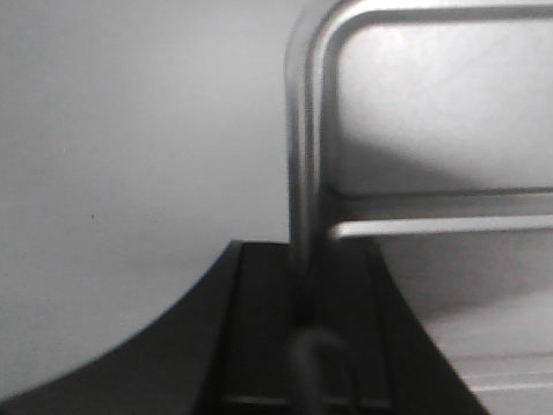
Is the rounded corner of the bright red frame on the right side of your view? The frame with the rounded corner is on the right, but it is grey and metallic-looking, not bright red.
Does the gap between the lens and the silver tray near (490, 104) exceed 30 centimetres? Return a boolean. False
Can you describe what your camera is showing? A blurry close view shows a grey metallic frame or tray with a rounded corner on the right, a plain grey surface on the left, and dark gripper parts at the bottom.
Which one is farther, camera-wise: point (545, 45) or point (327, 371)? Point (545, 45)
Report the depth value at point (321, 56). ~11.6 centimetres
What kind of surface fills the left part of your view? A plain, smooth grey surface
